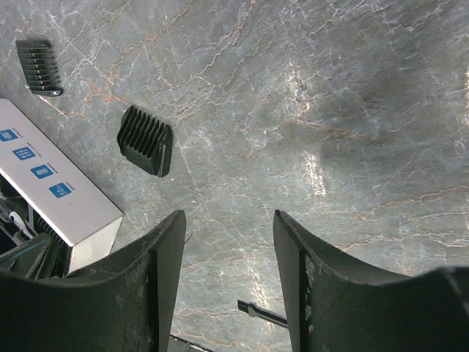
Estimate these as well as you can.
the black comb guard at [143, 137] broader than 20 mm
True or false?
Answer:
True
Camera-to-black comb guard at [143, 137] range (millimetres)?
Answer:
226 mm
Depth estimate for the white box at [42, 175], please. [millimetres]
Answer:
292 mm
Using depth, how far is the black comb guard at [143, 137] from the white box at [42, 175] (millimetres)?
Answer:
145 mm
